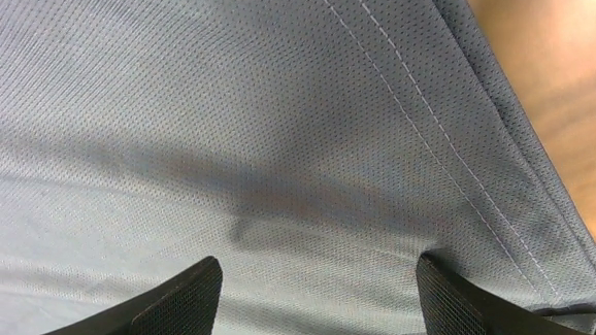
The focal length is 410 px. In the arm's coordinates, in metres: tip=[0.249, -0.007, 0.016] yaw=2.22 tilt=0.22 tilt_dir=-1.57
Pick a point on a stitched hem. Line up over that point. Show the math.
Stitched hem: at (453, 168)
Where the gripper would land: (320, 248)
Error right in the image ≈ 0.042 m
Error up in the image ≈ 0.042 m
Image right, in the arm's axes = (cos(yaw), sin(yaw)) = (cos(2.22), sin(2.22)) = (-0.605, 0.797)
Image up, in the arm's axes = (-sin(yaw), cos(yaw)) = (-0.797, -0.605)
Move = error right × image right + error up × image up = 0.042 × (-0.605, 0.797) + 0.042 × (-0.797, -0.605) = (-0.059, 0.008) m
New position = tip + move = (0.249, -0.007) + (-0.059, 0.008) = (0.190, 0.001) m
Length of the move = √((-0.059)² + 0.008²) = 0.060 m
Lined up to begin with (within 0.02 m)? 0.060 ≥ 0.02, so no
